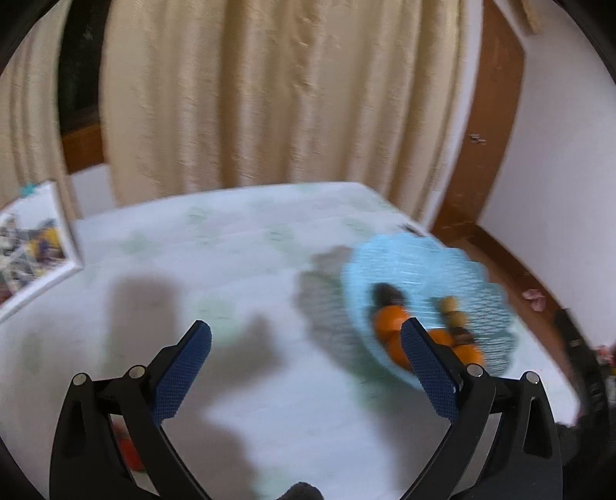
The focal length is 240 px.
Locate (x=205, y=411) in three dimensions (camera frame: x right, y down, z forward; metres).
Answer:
(-0.083, 0.131, 0.152)

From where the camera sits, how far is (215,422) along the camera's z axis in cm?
14.7

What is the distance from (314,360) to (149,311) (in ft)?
0.61

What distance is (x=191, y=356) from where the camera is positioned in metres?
0.09

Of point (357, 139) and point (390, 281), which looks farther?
point (357, 139)

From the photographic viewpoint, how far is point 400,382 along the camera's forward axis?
0.19 metres

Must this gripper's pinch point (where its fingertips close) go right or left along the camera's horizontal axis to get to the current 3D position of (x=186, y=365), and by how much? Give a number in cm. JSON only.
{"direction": "left", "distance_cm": 4.8}

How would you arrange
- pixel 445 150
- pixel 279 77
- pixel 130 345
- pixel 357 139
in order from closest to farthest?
pixel 130 345
pixel 279 77
pixel 357 139
pixel 445 150

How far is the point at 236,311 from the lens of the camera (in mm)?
239

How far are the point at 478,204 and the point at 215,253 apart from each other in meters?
2.29

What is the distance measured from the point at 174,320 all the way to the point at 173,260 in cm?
9.9

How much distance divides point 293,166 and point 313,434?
618mm

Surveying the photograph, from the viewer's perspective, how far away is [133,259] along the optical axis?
0.27 meters

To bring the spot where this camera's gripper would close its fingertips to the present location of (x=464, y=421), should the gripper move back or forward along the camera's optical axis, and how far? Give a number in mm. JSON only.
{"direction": "back", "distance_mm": 91}

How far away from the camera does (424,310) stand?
0.26 m

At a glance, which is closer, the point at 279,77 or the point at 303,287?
the point at 303,287

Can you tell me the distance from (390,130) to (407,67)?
249mm

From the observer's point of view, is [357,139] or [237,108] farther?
[357,139]

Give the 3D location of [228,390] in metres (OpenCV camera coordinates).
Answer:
(-0.066, 0.118, 0.172)

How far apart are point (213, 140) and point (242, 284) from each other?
1.643 feet

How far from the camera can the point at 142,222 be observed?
12.89 inches

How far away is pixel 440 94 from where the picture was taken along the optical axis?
63.6cm

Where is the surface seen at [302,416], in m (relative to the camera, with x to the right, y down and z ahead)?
(-0.003, 0.135, 0.163)

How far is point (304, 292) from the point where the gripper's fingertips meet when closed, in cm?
14.3

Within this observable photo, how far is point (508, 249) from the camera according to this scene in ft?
5.57

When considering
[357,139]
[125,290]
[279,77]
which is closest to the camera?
[125,290]

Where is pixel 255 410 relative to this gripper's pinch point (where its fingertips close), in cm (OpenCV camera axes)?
(-4.1, 9.5, 3.1)
